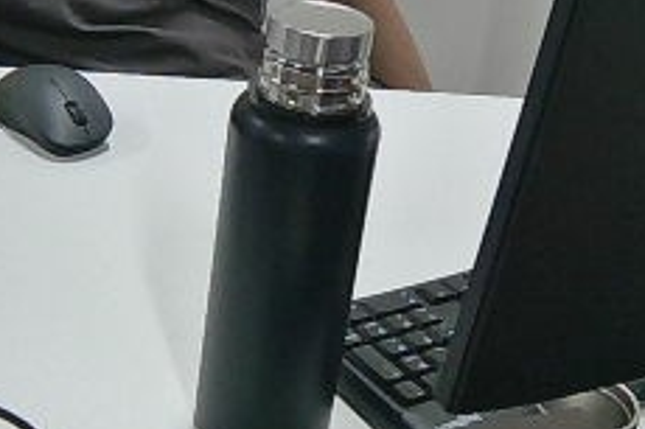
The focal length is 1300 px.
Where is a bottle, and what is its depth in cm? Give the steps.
Location: (304, 133)
Edges: (221, 218), (359, 242)
Apparent span = sqrt((359 - 221)**2 + (242 - 218)**2) = 140 px
Real span ~ 6.5 cm
Distance from the camera = focal length * real span / apparent span = 1300 * 6.5 / 140 = 60.4 cm
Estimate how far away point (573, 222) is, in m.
0.455
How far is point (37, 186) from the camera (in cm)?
86.3
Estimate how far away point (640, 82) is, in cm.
43.4
